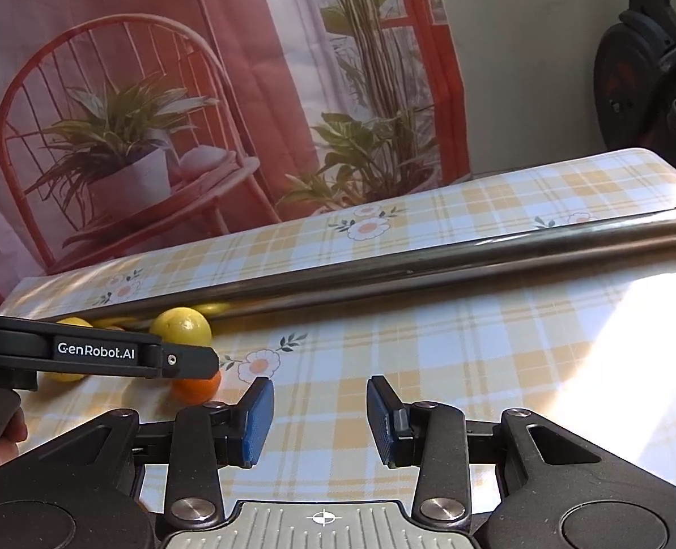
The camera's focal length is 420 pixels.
Query: Pick the farther one: point 617,254 or point 528,154.
Result: Point 528,154, it's more distant.
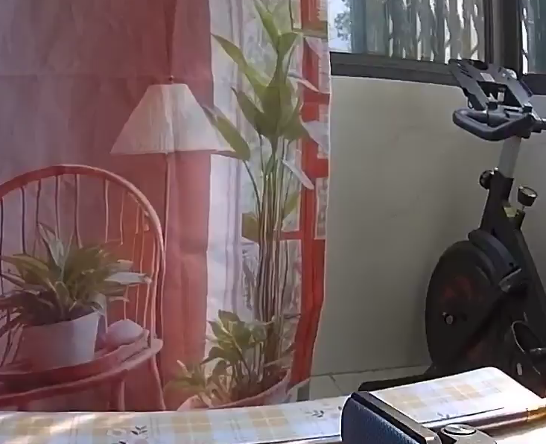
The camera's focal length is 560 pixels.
Query: Pick the farther one: point 353,186 or point 275,187.
Result: Point 353,186, it's more distant.
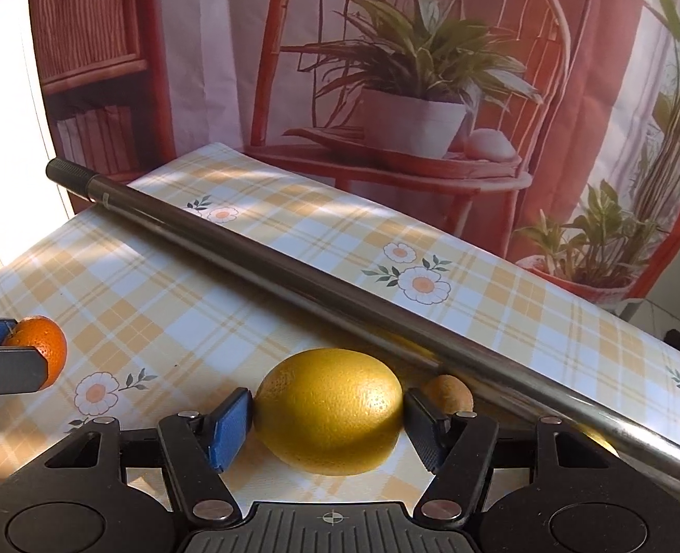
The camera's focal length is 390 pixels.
Query: Pick the farther one: point 530,49 or point 294,237.
Result: Point 530,49, it's more distant.
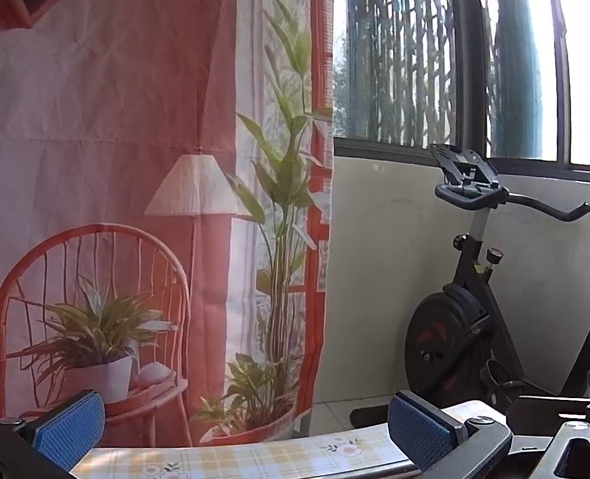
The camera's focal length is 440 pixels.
Query: Pick the farther one: point 545,111 or point 163,432.
Result: Point 545,111, it's more distant.
